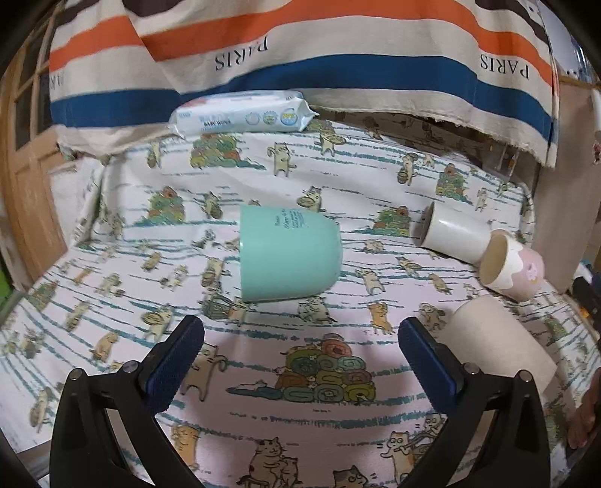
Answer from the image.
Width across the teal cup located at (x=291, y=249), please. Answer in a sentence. The teal cup located at (x=291, y=249) is approximately 0.087 m in width.
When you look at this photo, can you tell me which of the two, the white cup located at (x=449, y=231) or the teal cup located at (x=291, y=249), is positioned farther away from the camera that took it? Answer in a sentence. Seen from the camera, of the white cup located at (x=449, y=231) and the teal cup located at (x=291, y=249) the further one is the white cup.
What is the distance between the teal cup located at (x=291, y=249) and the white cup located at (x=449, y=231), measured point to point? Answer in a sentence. Taking depth into account, the teal cup located at (x=291, y=249) and the white cup located at (x=449, y=231) are 0.264 m apart.
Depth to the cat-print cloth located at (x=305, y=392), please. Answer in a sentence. The estimated depth of the cat-print cloth located at (x=305, y=392) from the camera is 0.147 m.
